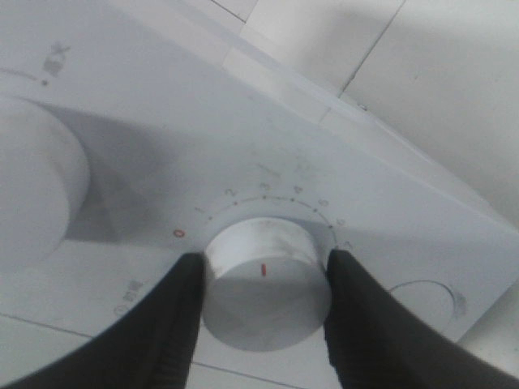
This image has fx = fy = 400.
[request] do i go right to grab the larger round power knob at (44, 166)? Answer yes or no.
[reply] No.
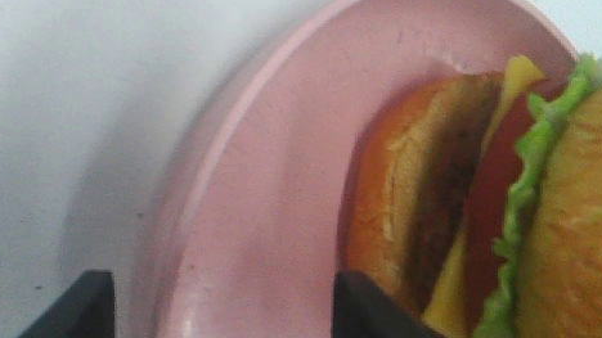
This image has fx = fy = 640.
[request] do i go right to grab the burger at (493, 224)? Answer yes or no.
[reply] Yes.
